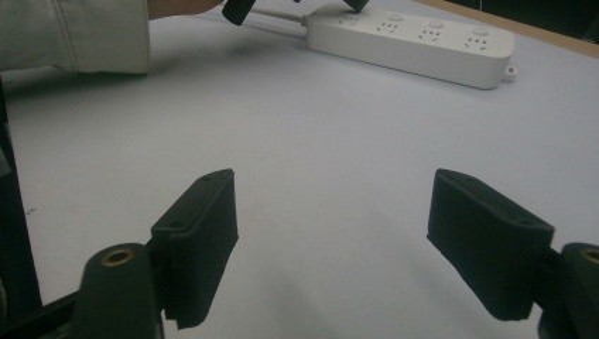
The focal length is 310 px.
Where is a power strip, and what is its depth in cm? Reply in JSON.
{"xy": [416, 43], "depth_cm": 28.2}
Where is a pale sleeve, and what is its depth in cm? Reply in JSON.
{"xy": [78, 36], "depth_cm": 26.1}
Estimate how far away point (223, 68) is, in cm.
31.3
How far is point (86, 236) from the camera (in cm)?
17.4
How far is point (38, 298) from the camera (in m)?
0.149
